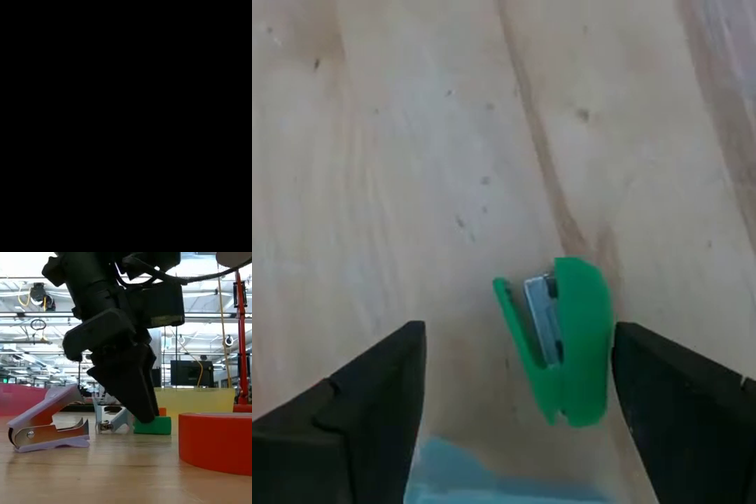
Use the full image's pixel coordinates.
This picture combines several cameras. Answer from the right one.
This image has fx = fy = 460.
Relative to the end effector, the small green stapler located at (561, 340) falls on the right.
